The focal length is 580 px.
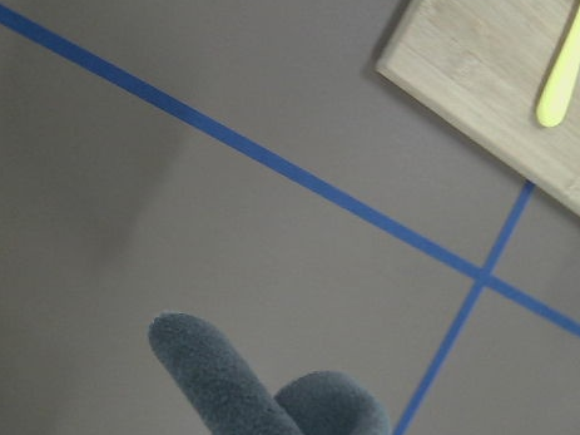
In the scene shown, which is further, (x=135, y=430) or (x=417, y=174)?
(x=417, y=174)

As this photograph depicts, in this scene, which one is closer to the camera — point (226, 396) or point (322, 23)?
point (226, 396)

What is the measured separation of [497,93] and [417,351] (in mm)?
199

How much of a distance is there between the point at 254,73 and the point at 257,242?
0.365 feet

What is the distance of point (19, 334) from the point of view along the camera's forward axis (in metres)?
0.359

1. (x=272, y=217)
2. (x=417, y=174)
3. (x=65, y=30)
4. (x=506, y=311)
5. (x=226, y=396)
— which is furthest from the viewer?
(x=506, y=311)

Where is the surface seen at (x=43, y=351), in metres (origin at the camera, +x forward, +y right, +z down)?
(0.365, -0.157, 0.085)

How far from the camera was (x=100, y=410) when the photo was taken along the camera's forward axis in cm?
38.0

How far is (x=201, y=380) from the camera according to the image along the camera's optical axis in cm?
15.2

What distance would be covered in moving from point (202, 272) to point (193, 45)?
14.5 centimetres

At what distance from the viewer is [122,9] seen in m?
0.355

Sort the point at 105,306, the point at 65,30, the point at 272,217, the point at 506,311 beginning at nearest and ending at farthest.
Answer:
the point at 65,30 < the point at 105,306 < the point at 272,217 < the point at 506,311

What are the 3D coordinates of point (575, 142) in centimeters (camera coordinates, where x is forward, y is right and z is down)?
(44.7, 21.5, -5.6)

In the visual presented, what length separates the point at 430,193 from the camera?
43.2cm

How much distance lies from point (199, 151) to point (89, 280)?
0.356 ft

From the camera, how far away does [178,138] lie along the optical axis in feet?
1.227

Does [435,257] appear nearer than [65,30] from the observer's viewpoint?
No

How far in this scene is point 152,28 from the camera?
1.186 feet

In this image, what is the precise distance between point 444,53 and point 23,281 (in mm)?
313

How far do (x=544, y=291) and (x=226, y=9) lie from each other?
328 millimetres

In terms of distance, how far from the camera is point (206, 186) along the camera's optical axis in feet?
1.256

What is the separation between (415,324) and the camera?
0.443m

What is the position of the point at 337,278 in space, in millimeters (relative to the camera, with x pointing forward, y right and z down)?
(419, 34, 44)
